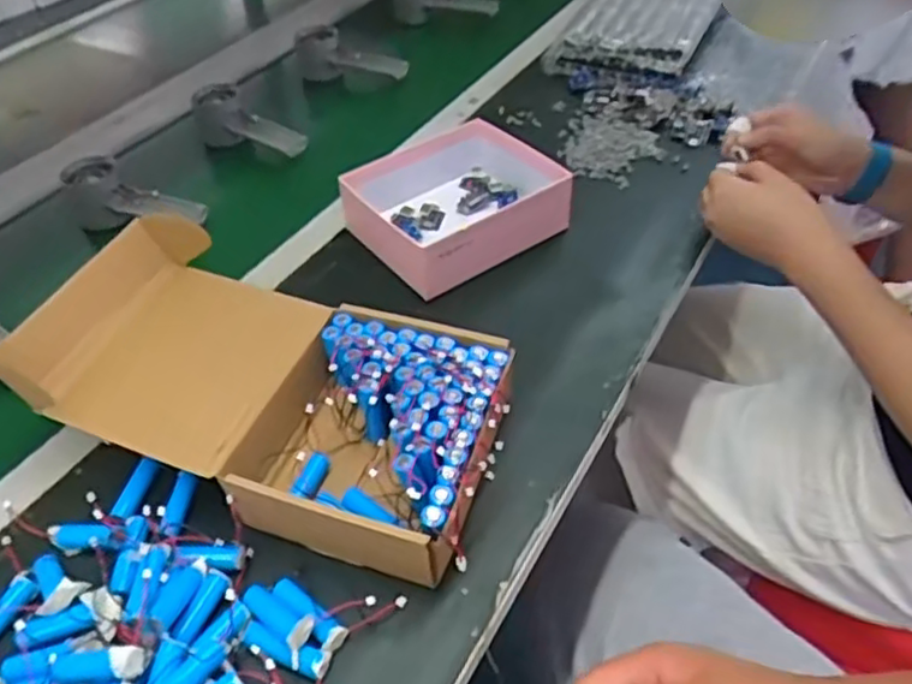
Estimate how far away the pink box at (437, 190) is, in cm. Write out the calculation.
Edge pixels: (366, 248), (545, 154)
True size ~ 18.4 cm
Apparent size = sqrt((545 - 366)**2 + (248 - 154)**2) = 202 px
Focal length ~ 760 px
Depth = focal length * true size / apparent size = 760 * 18.4 / 202 = 69.2 cm
